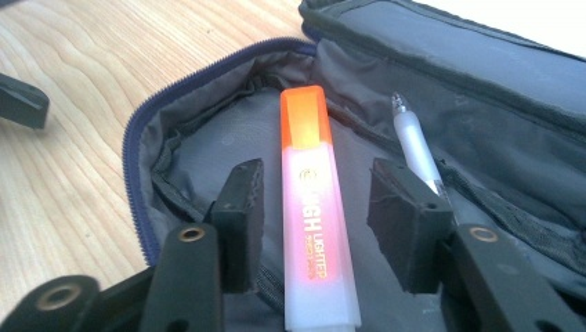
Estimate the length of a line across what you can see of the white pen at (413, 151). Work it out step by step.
Physical span ~ 1.1 cm
Opposite edges: (404, 155), (427, 146)
Span in the image = sqrt((427 - 404)**2 + (155 - 146)**2) = 25 px
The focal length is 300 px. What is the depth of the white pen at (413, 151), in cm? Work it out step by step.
Depth = focal length * physical span / span in the image = 300 * 1.1 / 25 = 13.2 cm
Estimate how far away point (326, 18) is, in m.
0.172
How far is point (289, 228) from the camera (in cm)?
11.7
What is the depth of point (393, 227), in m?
0.084
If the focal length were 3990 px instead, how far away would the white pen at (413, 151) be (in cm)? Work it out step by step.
Depth = focal length * physical span / span in the image = 3990 * 1.1 / 25 = 175.6 cm
